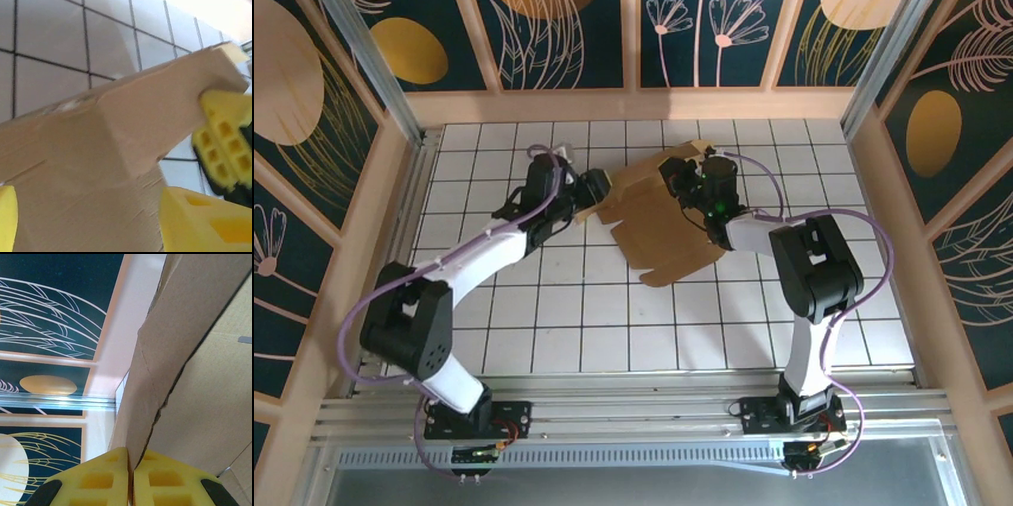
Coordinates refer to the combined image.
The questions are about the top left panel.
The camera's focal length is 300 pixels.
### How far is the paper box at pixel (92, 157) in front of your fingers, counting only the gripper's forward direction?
approximately 2.5 inches

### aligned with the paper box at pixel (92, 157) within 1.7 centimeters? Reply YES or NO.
NO

